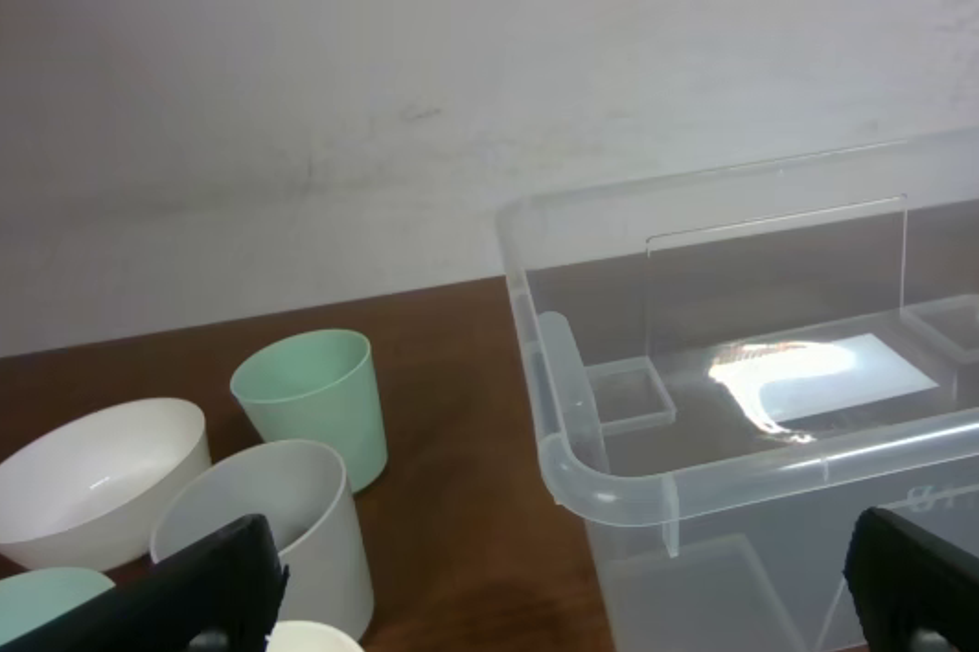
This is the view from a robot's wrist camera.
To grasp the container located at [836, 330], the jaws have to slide right.
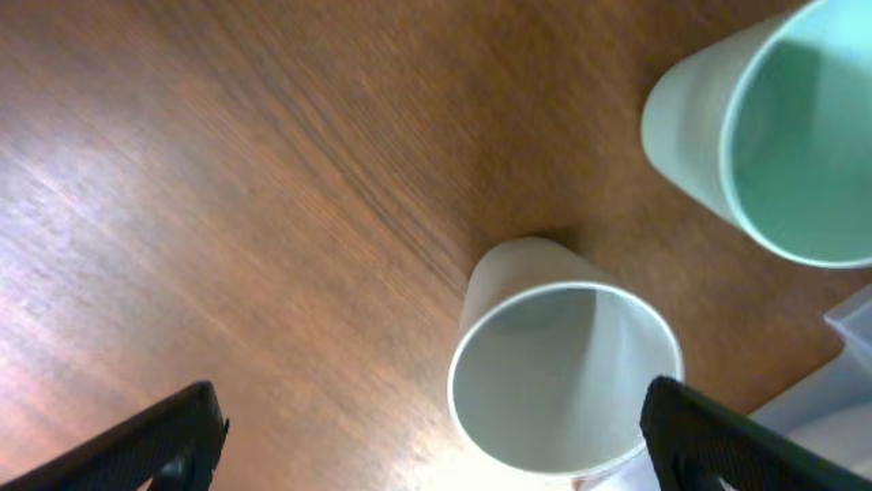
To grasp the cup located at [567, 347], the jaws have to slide right.
